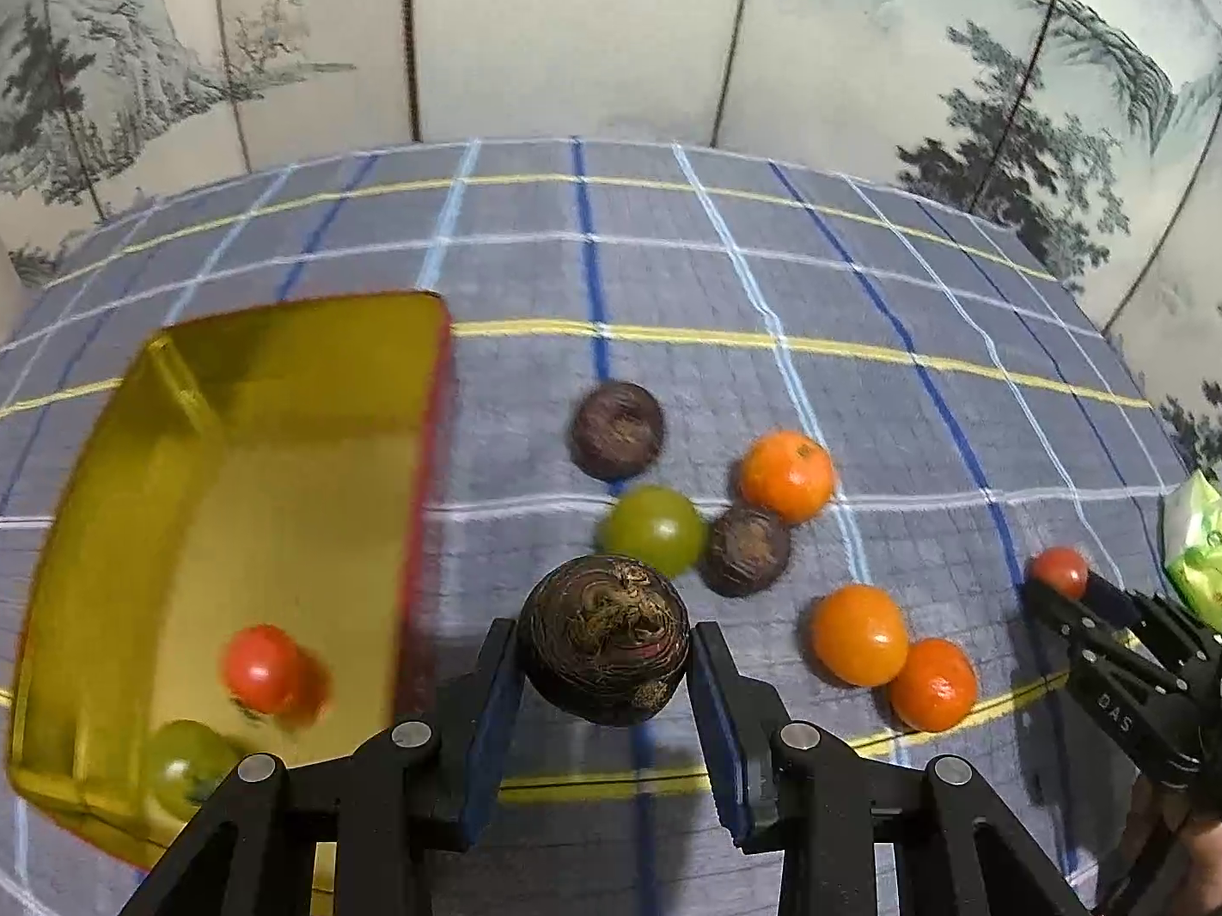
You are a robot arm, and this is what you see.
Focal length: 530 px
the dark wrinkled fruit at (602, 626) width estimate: 1.5 inches
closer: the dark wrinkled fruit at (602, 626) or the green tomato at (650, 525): the dark wrinkled fruit
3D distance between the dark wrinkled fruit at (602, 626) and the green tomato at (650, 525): 3.0 inches
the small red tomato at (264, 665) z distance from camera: 5.6 inches
